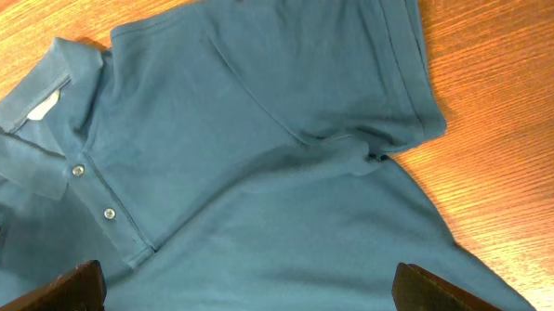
If the picture were mirrored horizontally, on which side of the collar at pixel [32, 166] would the sleeve at pixel [323, 57] show up, right or left?
left
If the arm reached for the image centre instead of the collar at pixel [32, 166], which way would it need to shift to reach the collar at pixel [32, 166], left or right?
left
